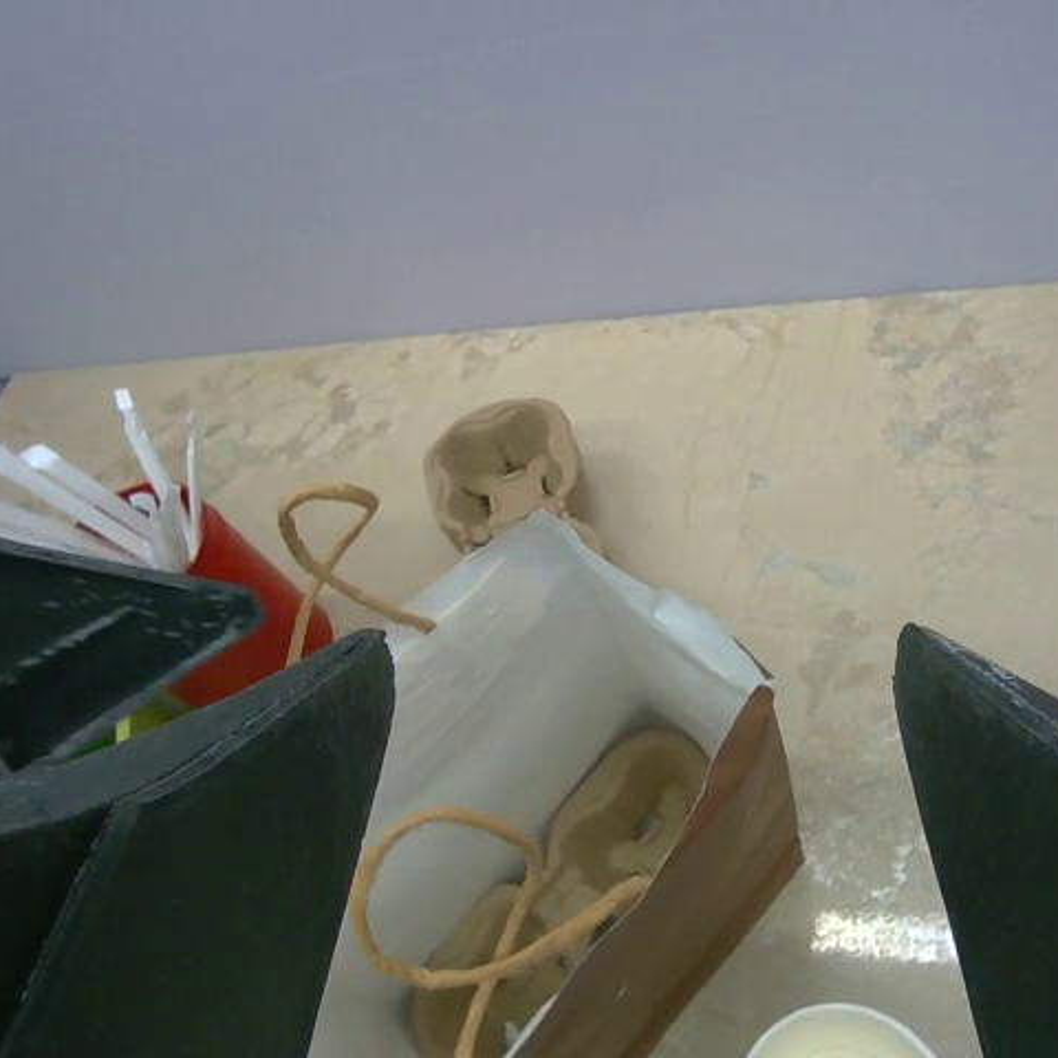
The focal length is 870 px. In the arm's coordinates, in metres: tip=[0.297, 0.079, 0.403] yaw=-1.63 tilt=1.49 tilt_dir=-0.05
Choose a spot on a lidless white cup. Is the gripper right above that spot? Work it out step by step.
Lidless white cup: pixel (838, 1026)
Spot straight below the gripper: (794, 986)
Offset right in the image ≈ 0.023 m
Offset up in the image ≈ -0.032 m
Image right, in the arm's axes = (cos(yaw), sin(yaw)) = (cos(-1.63), sin(-1.63)) = (-0.059, -0.998)
Image up, in the arm's axes = (-sin(yaw), cos(yaw)) = (0.998, -0.059)
Move = offset right · image right + offset up · image up = 0.023 · (-0.059, -0.998) + (-0.032) · (0.998, -0.059) = (-0.033, -0.021) m
Goal = tip + move = (0.297, 0.079) + (-0.033, -0.021) = (0.264, 0.058) m
Distance to move = √((-0.033)² + (-0.021)²) = 0.039 m
Lined up (within 0.02 m)? 0.039 ≥ 0.02, so no
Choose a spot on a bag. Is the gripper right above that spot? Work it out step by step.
Bag: pixel (549, 660)
Spot straight below the gripper: (794, 986)
Offset right in the image ≈ -0.083 m
Offset up in the image ≈ 0.106 m
Image right, in the arm's axes = (cos(yaw), sin(yaw)) = (cos(-1.63), sin(-1.63)) = (-0.059, -0.998)
Image up, in the arm's axes = (-sin(yaw), cos(yaw)) = (0.998, -0.059)
Move = offset right · image right + offset up · image up = -0.083 · (-0.059, -0.998) + 0.106 · (0.998, -0.059) = (0.111, 0.077) m
Goal = tip + move = (0.297, 0.079) + (0.111, 0.077) = (0.408, 0.156) m
Distance to move = √(0.111² + 0.077²) = 0.135 m
Lined up (within 0.02 m)? 0.135 ≥ 0.02, so no
